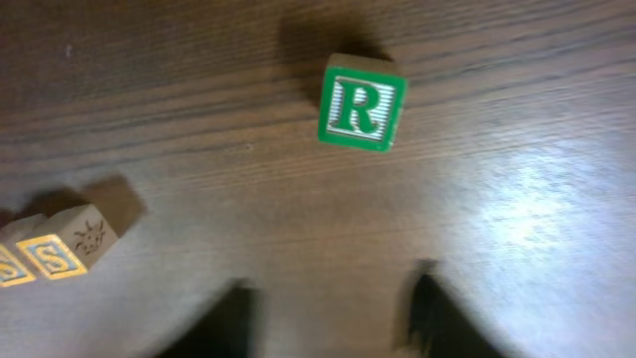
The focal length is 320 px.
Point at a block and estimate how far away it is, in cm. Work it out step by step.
Position in the image: (365, 85)
Edge pixels: (322, 96), (401, 109)
Size in the image = sqrt((401 - 322)^2 + (109 - 96)^2) = 80 px
True size ≈ 3.0 cm
Depth = focal length * true size / size in the image = 320 * 3.0 / 80 = 12.0 cm
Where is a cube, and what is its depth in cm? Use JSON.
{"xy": [16, 269], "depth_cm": 19.4}
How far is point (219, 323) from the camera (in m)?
0.063
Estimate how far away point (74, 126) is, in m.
0.176
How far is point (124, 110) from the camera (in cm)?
16.8
